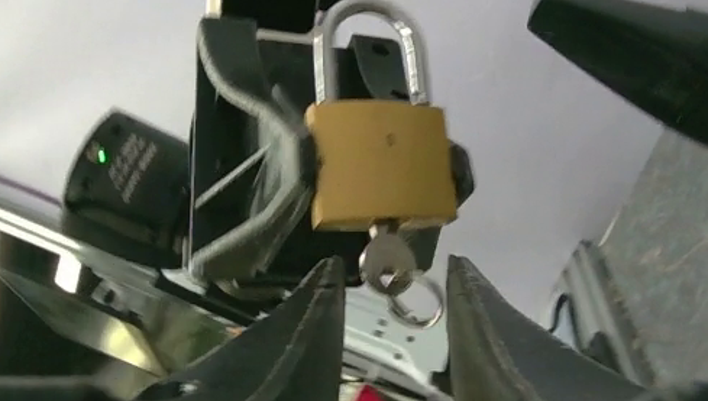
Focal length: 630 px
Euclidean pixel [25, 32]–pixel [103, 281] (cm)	34.9
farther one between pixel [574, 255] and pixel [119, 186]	pixel [574, 255]
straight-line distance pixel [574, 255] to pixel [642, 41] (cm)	34.8
